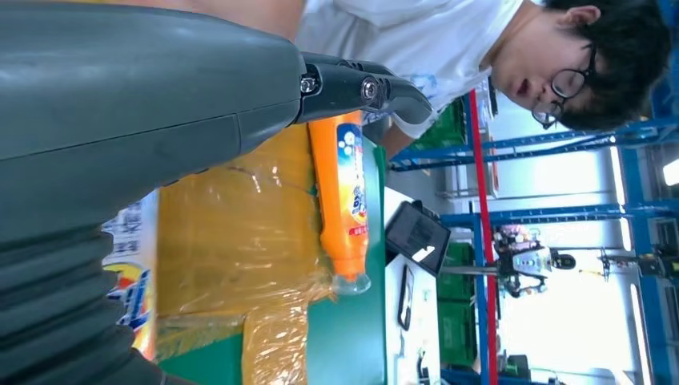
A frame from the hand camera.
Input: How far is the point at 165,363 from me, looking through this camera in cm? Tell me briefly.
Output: The point at 165,363 sits about 30.1 cm away.
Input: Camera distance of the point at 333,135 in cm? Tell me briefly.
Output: 51.8 cm, roughly.
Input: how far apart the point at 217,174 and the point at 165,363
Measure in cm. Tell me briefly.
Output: Close to 18.6 cm.
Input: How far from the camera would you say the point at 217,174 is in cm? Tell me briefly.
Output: Somewhere near 37.1 cm.
